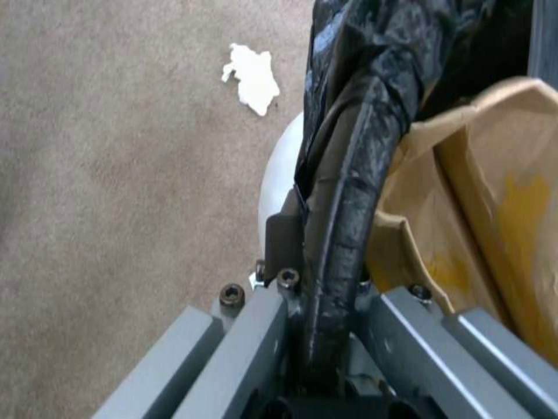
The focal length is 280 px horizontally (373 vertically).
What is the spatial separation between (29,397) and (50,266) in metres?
0.112

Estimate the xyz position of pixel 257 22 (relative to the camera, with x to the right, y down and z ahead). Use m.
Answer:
(-0.043, -0.281, 0.577)

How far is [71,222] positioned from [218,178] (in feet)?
0.681

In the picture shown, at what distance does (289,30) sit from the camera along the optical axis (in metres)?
0.610

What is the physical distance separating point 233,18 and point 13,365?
51.7cm

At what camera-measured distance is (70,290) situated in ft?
1.172

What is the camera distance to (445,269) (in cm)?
13.7

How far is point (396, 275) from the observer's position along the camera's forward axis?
12.7cm

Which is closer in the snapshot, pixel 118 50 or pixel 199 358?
pixel 199 358

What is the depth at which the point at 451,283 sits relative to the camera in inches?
5.40

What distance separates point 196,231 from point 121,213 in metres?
0.105

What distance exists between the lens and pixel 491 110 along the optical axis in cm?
10.2

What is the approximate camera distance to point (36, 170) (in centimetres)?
37.2

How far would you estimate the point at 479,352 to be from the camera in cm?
7.4

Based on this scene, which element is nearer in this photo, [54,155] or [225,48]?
[54,155]

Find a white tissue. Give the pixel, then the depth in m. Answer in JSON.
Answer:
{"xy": [250, 77], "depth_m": 0.524}

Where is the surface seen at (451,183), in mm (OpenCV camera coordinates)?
(81, -8, 134)

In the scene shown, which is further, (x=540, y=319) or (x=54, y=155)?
(x=54, y=155)
